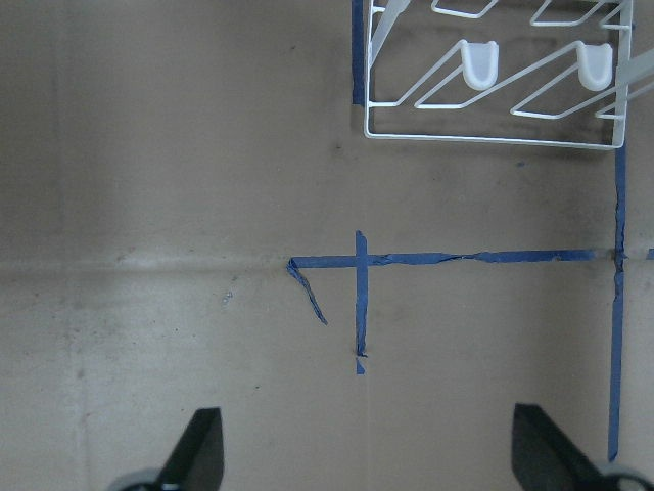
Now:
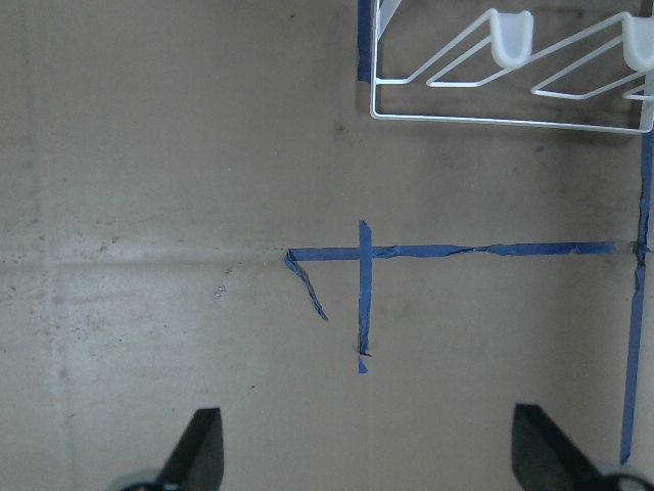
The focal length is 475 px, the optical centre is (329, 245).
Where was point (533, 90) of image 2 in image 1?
[512, 111]
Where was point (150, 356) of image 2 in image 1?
[162, 358]
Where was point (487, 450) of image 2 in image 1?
[480, 449]
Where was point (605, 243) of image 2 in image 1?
[585, 251]
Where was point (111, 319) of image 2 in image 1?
[126, 323]
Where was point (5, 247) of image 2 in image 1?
[31, 256]
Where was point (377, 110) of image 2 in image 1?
[370, 131]
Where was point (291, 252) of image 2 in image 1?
[293, 260]
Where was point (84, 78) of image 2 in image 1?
[106, 103]
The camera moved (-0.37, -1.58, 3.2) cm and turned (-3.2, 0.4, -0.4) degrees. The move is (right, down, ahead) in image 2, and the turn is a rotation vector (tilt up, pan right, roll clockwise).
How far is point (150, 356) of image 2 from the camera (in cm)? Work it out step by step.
In image 1: (162, 358)
Lens distortion: small
Corrected for the turn = (162, 358) rotated by (3.2, -0.4, 0.4) degrees = (160, 329)
Shift in y = 329 − 356 = -27 px
Pixels from centre = 329 − 245 = 84 px
Depth = (focal length × move down − pixels from centre × move ahead) ÷ shift = (475 × (-1.58) − 84 × 3.2) ÷ (-27) = (-750.5 − 268.8) ÷ (-27) = -1019.3 ÷ (-27) = 37.8 cm
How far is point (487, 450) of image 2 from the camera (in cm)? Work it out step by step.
In image 1: (480, 449)
Lens distortion: small
Corrected for the turn = (480, 449) rotated by (3.2, -0.4, 0.4) degrees = (472, 419)
Shift in y = 419 − 450 = -31 px
Pixels from centre = 419 − 245 = 174 px
Depth = (focal length × move down − pixels from centre × move ahead) ÷ shift = (475 × (-1.58) − 174 × 3.2) ÷ (-31) = (-750.5 − 556.8) ÷ (-31) = -1307.3 ÷ (-31) = 42.2 cm
